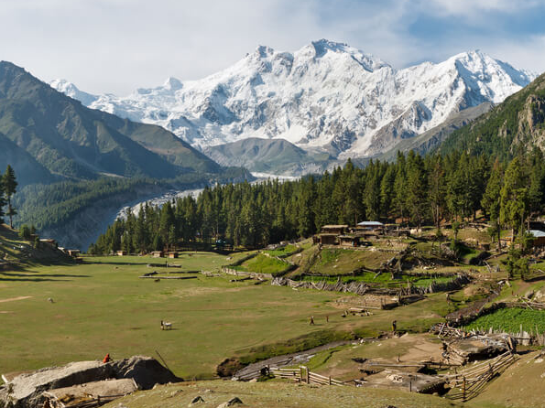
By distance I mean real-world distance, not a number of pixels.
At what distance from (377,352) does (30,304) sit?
59013 millimetres

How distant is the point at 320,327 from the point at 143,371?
35.7 metres

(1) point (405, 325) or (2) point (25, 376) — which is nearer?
(2) point (25, 376)

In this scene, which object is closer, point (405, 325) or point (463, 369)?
point (463, 369)

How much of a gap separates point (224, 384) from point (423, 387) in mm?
17377

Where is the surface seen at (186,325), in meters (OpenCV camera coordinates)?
(-11.47, 16.66, 69.03)

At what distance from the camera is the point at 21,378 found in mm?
34277

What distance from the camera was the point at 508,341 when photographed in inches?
1993

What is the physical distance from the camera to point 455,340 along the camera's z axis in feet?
183

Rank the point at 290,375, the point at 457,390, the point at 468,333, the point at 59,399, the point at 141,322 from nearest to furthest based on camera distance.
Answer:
the point at 59,399 < the point at 457,390 < the point at 290,375 < the point at 468,333 < the point at 141,322

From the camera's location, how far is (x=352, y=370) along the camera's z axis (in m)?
48.7

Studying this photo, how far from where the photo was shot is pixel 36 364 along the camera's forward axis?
50294 millimetres

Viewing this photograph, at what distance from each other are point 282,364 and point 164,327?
20.3 m

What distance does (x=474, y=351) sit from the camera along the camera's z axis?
47.8 m

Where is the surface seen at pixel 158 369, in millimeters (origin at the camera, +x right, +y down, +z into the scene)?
(-8072, 12043, 36990)

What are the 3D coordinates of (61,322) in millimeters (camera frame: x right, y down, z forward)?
(-28163, 16043, 70070)

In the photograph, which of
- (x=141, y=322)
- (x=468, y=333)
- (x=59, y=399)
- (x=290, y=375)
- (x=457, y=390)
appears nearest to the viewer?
(x=59, y=399)

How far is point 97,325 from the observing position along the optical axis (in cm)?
6848

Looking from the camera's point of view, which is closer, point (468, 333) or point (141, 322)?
point (468, 333)

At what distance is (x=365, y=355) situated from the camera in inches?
2124

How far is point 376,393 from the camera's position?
3285cm

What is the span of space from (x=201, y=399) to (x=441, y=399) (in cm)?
1799

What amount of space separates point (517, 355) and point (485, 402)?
11913 millimetres
